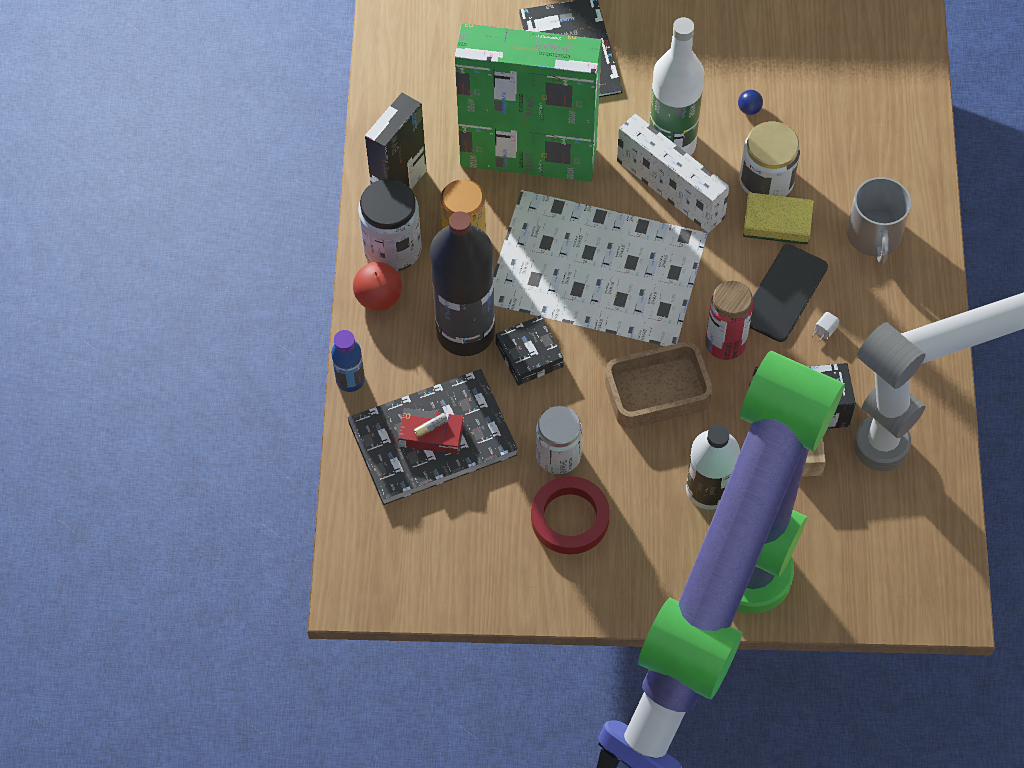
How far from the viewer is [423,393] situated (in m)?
3.236

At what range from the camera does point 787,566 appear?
10.128 ft

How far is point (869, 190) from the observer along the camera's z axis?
3.344m

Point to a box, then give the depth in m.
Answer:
(434, 438), 3.172 m

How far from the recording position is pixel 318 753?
3.717 meters

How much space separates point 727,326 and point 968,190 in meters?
1.222

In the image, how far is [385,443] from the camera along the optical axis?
319.8 cm

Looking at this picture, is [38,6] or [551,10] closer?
[551,10]

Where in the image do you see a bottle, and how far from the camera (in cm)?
[463,286], 310.4 cm

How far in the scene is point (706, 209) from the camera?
333.5cm

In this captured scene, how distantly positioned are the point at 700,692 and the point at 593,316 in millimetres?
825

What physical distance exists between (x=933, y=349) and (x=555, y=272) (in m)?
0.681

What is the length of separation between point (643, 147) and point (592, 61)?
21.3cm

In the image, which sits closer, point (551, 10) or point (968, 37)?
point (551, 10)

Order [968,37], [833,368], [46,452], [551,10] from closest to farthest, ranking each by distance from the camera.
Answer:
1. [833,368]
2. [551,10]
3. [46,452]
4. [968,37]

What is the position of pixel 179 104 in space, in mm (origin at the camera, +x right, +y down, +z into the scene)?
(-654, -550, 4336)

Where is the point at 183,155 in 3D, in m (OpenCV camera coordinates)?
(-0.638, -0.444, 4.280)

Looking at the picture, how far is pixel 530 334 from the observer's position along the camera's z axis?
3.267m

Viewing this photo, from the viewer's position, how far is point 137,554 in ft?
12.760
